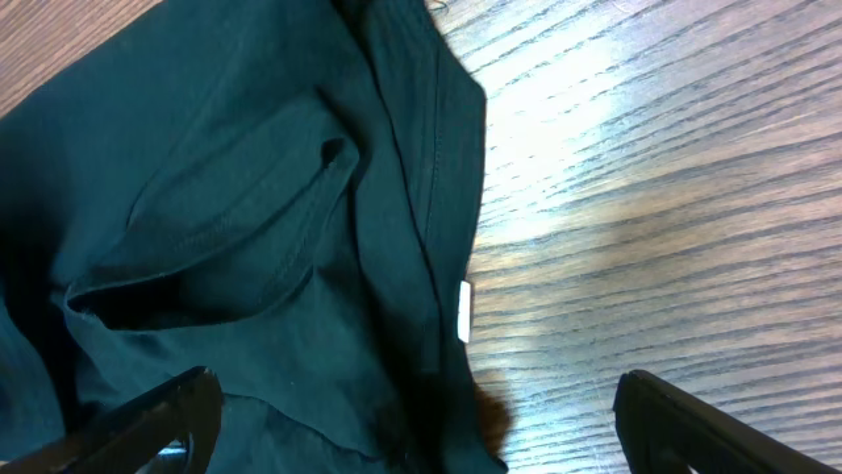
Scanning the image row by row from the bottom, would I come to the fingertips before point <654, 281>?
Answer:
Yes.
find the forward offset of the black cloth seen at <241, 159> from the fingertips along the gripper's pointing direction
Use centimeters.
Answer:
I'd say 12.4 centimeters.
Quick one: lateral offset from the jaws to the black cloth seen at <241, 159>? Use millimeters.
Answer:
From here, 83 millimeters to the left.
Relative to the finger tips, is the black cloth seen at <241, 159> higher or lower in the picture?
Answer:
In the picture, the black cloth seen at <241, 159> appears higher than the finger tips.
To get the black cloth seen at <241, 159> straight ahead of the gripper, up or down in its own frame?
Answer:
Move up.
